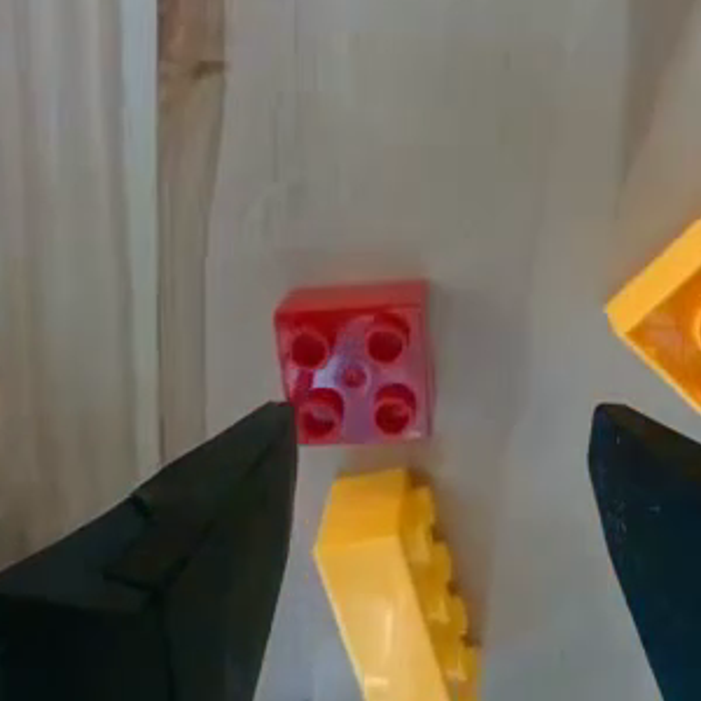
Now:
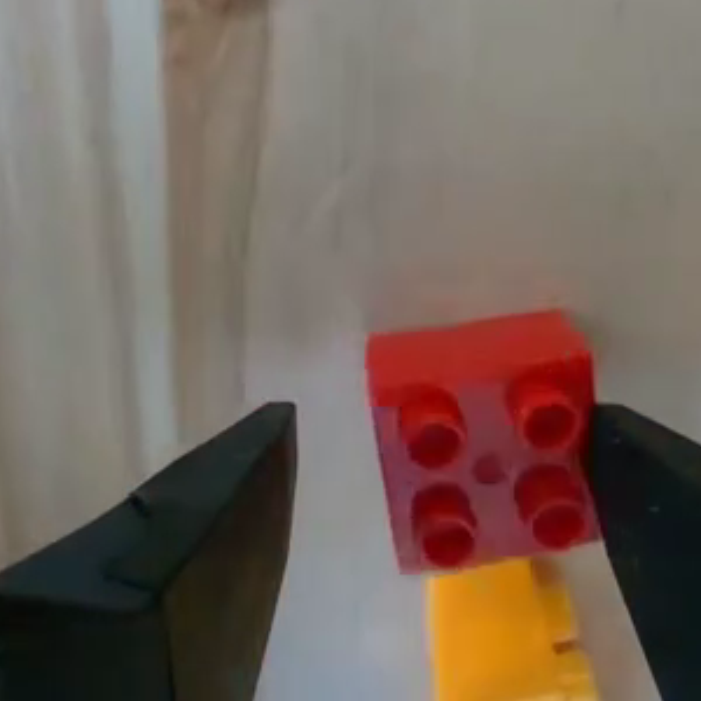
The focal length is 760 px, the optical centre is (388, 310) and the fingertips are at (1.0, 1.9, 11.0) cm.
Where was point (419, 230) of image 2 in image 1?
[323, 222]
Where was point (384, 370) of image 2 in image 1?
[289, 310]
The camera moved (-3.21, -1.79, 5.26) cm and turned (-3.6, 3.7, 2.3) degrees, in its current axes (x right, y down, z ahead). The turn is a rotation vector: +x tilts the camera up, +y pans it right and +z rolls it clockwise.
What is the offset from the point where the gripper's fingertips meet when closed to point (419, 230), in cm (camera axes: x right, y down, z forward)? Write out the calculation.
Same point in image 1: (323, 222)
Lens distortion: small
With the camera's turn undone = (323, 222) rotated by (3.6, -3.7, -2.3) degrees = (268, 176)
Disparity in x = 268 - 419 = -151 px
Pixels from centre = 268 - 388 = -120 px
Depth = (focal length * move right - pixels from centre * move ahead) / disparity = (760 * (-3.21) - (-120) * 5.26) / (-151) = (-2439.6 - (-631.2)) / (-151) = -1808.4 / (-151) = 12.0 cm
Right of the camera = (x - centre x) * depth / focal length = (419 - 388) * 12.0 / 760 = 0.5 cm
Down from the camera = (y - centre y) * depth / focal length = (230 - 310) * 12.0 / 760 = -1.3 cm
Offset = (right, down, depth) - fingertips = (0.5, -1.3, 12.0) - (1.0, 1.9, 11.0) = (-0.5, -3.2, 1.0) cm
Between the fingers? no
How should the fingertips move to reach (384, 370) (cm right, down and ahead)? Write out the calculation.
Same point in image 1: (289, 310)
Lens distortion: small
With the camera's turn undone = (289, 310) rotated by (3.6, -3.7, -2.3) degrees = (237, 267)
Disparity in x = 237 - 384 = -147 px
Pixels from centre = 237 - 388 = -151 px
Depth = (focal length * move right - pixels from centre * move ahead) / disparity = (760 * (-3.21) - (-151) * 5.26) / (-147) = (-2439.6 - (-794.26)) / (-147) = -1645.34 / (-147) = 11.2 cm
Right of the camera = (x - centre x) * depth / focal length = (384 - 388) * 11.2 / 760 = -0.1 cm
Down from the camera = (y - centre y) * depth / focal length = (370 - 310) * 11.2 / 760 = 0.9 cm
Offset = (right, down, depth) - fingertips = (-0.1, 0.9, 11.2) - (1.0, 1.9, 11.0) = (-1.1, -1.0, 0.2) cm
Between the fingers? maybe
